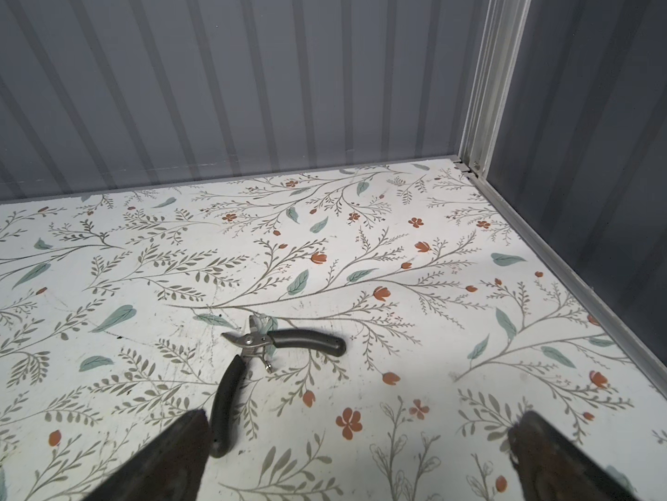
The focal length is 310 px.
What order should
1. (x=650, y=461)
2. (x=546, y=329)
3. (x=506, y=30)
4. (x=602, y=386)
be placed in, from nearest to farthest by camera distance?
(x=650, y=461) < (x=602, y=386) < (x=546, y=329) < (x=506, y=30)

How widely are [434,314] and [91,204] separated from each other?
0.416 metres

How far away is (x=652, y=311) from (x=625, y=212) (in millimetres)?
84

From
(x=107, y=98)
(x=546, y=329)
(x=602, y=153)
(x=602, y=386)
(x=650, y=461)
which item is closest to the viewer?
(x=650, y=461)

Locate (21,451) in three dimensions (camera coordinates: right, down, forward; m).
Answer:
(-0.184, 0.113, 0.206)

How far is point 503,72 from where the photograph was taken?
401mm

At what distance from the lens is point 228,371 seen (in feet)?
0.722

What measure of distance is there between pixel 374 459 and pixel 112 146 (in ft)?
1.551

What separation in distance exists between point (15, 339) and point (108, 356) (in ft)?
0.272

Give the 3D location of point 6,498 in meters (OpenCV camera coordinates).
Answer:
(-0.176, 0.127, 0.188)

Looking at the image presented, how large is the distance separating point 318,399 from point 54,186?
0.480 metres

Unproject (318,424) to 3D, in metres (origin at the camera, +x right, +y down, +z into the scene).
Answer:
(-0.008, 0.102, 0.199)

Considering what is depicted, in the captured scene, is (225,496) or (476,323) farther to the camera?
(476,323)

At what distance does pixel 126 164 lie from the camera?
456 millimetres

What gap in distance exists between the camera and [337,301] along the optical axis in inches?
10.62

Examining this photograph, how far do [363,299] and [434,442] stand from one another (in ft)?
0.379

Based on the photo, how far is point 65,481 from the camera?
191 millimetres

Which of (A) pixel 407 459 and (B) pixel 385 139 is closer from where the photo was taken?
(A) pixel 407 459

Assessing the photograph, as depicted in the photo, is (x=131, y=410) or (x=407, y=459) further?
(x=131, y=410)

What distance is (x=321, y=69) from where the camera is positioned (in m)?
0.408

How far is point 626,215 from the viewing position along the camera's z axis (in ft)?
0.857

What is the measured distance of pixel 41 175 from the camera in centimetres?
45.4

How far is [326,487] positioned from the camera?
0.175 meters
